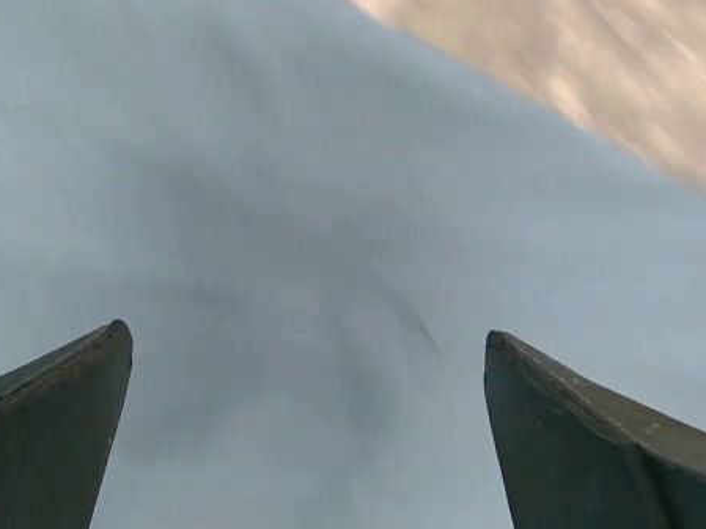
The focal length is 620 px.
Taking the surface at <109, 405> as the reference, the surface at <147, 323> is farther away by 11.9 cm.
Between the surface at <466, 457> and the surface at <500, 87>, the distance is 19.4 cm.
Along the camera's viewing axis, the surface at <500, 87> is 30.1 cm out.
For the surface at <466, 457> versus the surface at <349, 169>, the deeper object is the surface at <466, 457>.
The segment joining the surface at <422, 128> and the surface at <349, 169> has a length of 4.1 cm.
